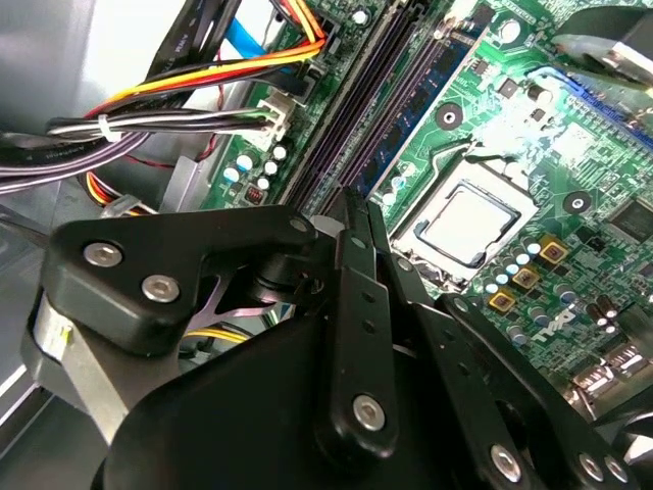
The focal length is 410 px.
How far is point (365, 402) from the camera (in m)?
0.07
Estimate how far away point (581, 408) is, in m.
0.23
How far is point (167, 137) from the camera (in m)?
0.22
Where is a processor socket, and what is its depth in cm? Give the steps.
Position in the image: (474, 209)
Opposite edges: (425, 259), (506, 178)
Apparent size = sqrt((506 - 425)**2 + (259 - 178)**2) = 115 px
Actual size ~ 5.5 cm
Distance = focal length * actual size / apparent size = 410 * 5.5 / 115 = 19.6 cm
